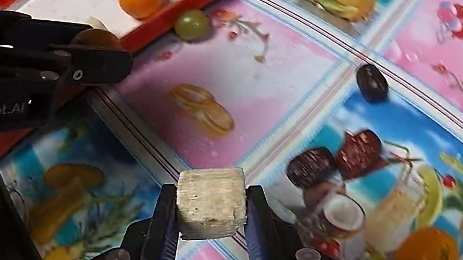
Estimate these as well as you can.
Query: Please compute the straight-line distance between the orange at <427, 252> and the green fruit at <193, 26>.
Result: 0.22 meters
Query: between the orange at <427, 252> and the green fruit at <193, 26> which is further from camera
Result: the green fruit
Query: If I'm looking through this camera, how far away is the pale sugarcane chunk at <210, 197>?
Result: 0.11 meters
